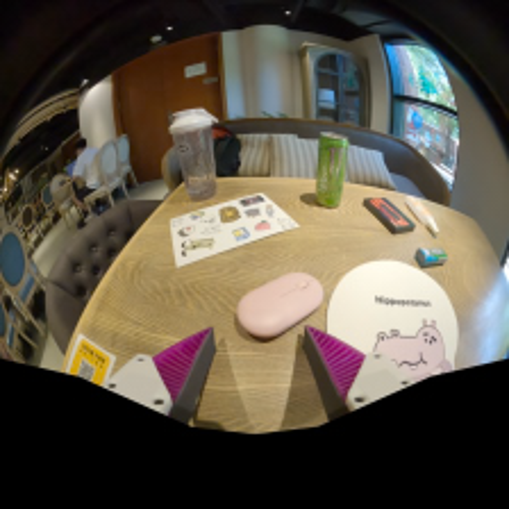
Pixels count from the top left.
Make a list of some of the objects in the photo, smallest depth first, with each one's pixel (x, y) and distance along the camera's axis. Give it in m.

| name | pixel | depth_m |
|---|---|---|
| pink computer mouse | [266, 312] | 0.201 |
| green beverage can | [332, 148] | 0.302 |
| clear plastic tumbler | [189, 130] | 0.323 |
| white sticker sheet | [205, 232] | 0.345 |
| black red rectangular box | [382, 210] | 0.351 |
| striped cushion | [366, 167] | 0.969 |
| striped cushion | [289, 155] | 1.051 |
| black backpack | [226, 151] | 1.132 |
| striped cushion | [255, 148] | 1.202 |

